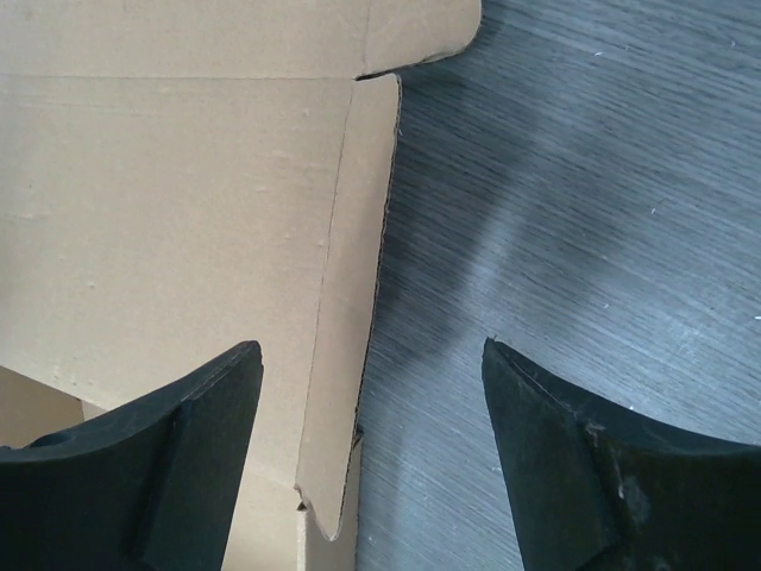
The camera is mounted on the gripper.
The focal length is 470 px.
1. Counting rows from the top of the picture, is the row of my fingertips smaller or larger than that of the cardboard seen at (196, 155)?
larger
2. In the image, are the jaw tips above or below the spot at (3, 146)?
below
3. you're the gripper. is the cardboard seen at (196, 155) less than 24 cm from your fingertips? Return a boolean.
true
